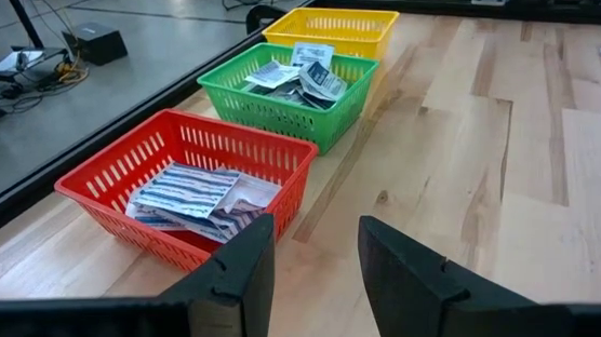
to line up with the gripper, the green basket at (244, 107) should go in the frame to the right.
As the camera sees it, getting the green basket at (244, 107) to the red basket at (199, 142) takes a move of 35 mm left, 36 mm down and 35 mm back.
